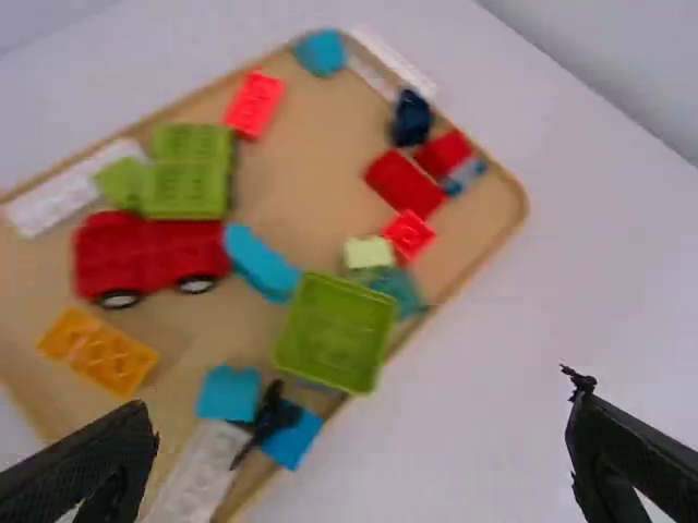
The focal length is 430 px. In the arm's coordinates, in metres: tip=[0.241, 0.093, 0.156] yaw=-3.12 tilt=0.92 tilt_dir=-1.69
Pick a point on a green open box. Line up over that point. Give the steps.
Green open box: pixel (335, 332)
Spot straight below the gripper: (309, 450)
Offset right in the picture ≈ 0.015 m
Offset up in the picture ≈ 0.072 m
Picture right, in the arm's axes = (cos(yaw), sin(yaw)) = (cos(-3.12), sin(-3.12)) = (-1.000, -0.022)
Picture up, in the arm's axes = (-sin(yaw), cos(yaw)) = (0.022, -1.000)
Move = offset right × picture right + offset up × picture up = 0.015 × (-1.000, -0.022) + 0.072 × (0.022, -1.000) = (-0.013, -0.072) m
Target = tip + move = (0.241, 0.093) + (-0.013, -0.072) = (0.228, 0.021) m
Length of the move = √((-0.013)² + (-0.072)²) = 0.073 m
Lined up to begin with (within 0.02 m)? 0.073 ≥ 0.02, so no
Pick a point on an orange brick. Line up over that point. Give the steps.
Orange brick: pixel (98, 351)
Spot straight below the gripper: (309, 450)
Offset right in the picture ≈ -0.127 m
Offset up in the picture ≈ 0.055 m
Picture right, in the arm's axes = (cos(yaw), sin(yaw)) = (cos(-3.12), sin(-3.12)) = (-1.000, -0.022)
Picture up, in the arm's axes = (-sin(yaw), cos(yaw)) = (0.022, -1.000)
Move = offset right × picture right + offset up × picture up = -0.127 × (-1.000, -0.022) + 0.055 × (0.022, -1.000) = (0.128, -0.052) m
Target = tip + move = (0.241, 0.093) + (0.128, -0.052) = (0.369, 0.041) m
Length of the move = √(0.128² + (-0.052)²) = 0.138 m
Lined up to begin with (within 0.02 m)? 0.138 ≥ 0.02, so no
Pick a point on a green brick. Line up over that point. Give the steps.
Green brick: pixel (188, 171)
Spot straight below the gripper: (309, 450)
Offset right in the picture ≈ -0.091 m
Offset up in the picture ≈ 0.177 m
Picture right, in the arm's axes = (cos(yaw), sin(yaw)) = (cos(-3.12), sin(-3.12)) = (-1.000, -0.022)
Picture up, in the arm's axes = (-sin(yaw), cos(yaw)) = (0.022, -1.000)
Move = offset right × picture right + offset up × picture up = -0.091 × (-1.000, -0.022) + 0.177 × (0.022, -1.000) = (0.095, -0.175) m
Target = tip + move = (0.241, 0.093) + (0.095, -0.175) = (0.336, -0.082) m
Length of the move = √(0.095² + (-0.175)²) = 0.199 m
Lined up to begin with (within 0.02 m)? 0.199 ≥ 0.02, so no
